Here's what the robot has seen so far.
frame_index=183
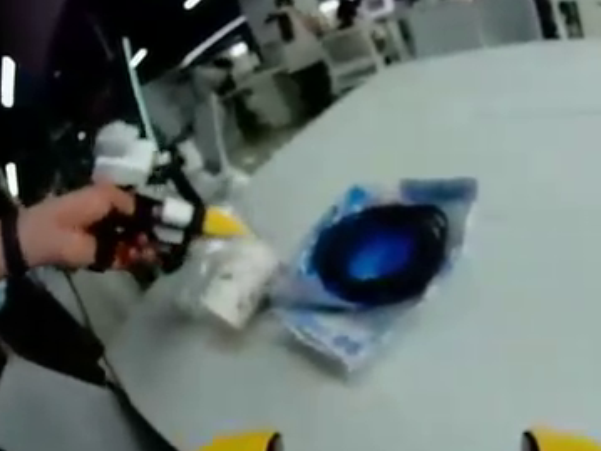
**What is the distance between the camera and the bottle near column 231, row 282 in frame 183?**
0.326 m.

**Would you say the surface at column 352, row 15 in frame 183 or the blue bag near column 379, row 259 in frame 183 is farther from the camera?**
The surface at column 352, row 15 in frame 183.

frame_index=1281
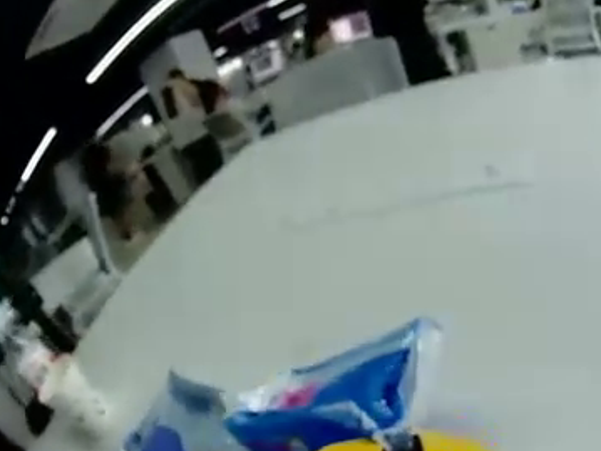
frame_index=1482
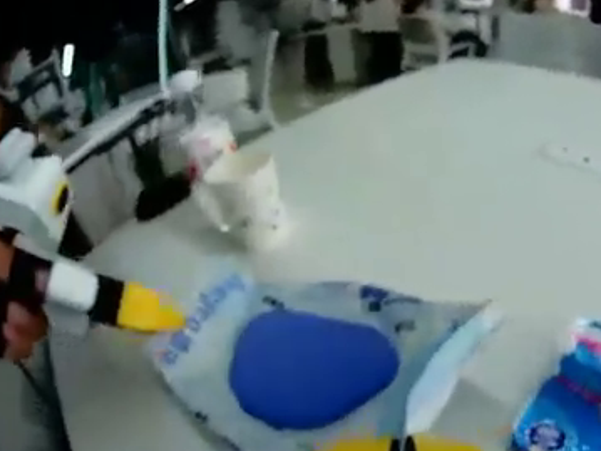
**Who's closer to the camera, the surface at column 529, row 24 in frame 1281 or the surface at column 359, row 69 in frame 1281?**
The surface at column 359, row 69 in frame 1281.

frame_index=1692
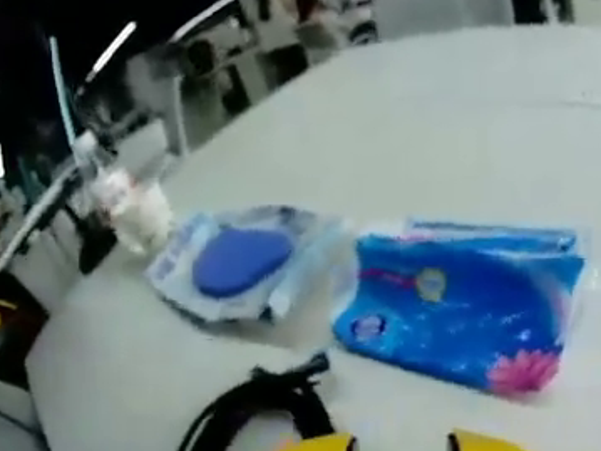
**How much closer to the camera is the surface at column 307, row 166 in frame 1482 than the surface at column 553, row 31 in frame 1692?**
0.114 m.

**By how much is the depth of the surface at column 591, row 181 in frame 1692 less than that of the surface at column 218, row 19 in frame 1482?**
3.962 m.

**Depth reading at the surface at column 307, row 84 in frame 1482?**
4.459 m.

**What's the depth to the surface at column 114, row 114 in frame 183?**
0.639 m.

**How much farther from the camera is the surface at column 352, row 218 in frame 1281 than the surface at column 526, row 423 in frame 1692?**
0.292 m.

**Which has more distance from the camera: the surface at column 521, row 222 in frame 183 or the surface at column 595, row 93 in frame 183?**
The surface at column 595, row 93 in frame 183.

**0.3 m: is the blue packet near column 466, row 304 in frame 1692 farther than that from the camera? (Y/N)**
N.

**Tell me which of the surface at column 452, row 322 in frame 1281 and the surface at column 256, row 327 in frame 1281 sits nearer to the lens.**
The surface at column 452, row 322 in frame 1281.

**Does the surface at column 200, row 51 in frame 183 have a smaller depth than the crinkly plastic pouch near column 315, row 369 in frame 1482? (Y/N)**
N.

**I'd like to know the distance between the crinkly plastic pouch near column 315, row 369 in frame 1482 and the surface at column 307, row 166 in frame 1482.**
0.334 m.

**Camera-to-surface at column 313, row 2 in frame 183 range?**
3.693 m.

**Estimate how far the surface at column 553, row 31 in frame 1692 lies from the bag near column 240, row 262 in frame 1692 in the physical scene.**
0.847 m.

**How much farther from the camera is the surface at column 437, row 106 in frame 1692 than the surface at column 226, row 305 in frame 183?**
0.095 m.

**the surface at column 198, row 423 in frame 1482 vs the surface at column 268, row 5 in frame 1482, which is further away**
The surface at column 268, row 5 in frame 1482.

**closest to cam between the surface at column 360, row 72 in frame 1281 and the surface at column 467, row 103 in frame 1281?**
The surface at column 467, row 103 in frame 1281.

